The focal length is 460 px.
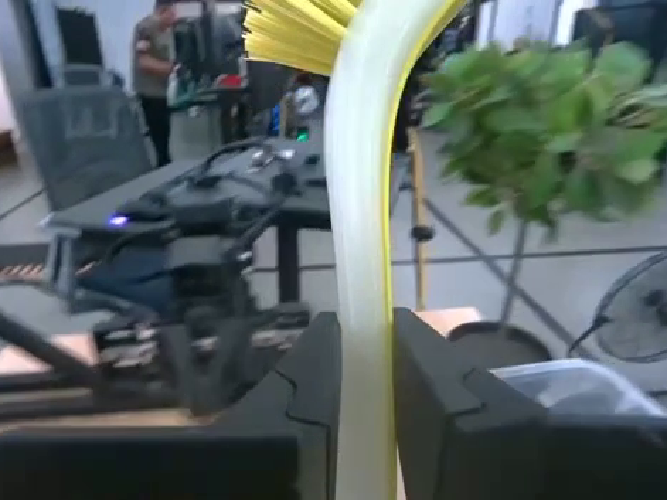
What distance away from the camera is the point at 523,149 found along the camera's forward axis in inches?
15.05

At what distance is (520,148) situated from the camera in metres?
0.382

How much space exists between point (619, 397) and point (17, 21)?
5.189 metres

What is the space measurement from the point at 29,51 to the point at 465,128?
5.002 m

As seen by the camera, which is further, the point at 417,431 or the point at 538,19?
the point at 538,19

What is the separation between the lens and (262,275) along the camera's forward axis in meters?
2.634

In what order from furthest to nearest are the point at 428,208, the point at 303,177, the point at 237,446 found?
the point at 428,208 > the point at 303,177 > the point at 237,446

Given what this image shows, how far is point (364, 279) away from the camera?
99 millimetres

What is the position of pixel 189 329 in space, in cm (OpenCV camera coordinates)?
(-11.7, 6.4, 36.7)

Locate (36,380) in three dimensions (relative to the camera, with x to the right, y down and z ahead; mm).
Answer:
(-392, 172, 585)

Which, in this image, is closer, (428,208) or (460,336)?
(460,336)

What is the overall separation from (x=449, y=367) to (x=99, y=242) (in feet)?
3.477

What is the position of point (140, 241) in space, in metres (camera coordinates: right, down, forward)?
(-0.415, -0.018, 0.972)

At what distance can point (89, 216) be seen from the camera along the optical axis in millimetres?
1019

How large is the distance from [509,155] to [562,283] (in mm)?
2557

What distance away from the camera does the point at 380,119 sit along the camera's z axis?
0.321 ft

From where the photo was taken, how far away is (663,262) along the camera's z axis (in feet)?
5.472

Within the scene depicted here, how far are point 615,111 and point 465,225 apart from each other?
126.73 inches

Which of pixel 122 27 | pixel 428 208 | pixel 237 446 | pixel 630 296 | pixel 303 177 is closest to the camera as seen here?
pixel 237 446

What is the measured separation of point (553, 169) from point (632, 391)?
8.02 inches

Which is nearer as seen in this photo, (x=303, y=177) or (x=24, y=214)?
(x=303, y=177)

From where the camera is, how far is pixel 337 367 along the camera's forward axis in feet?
0.253

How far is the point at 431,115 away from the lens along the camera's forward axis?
42.4cm
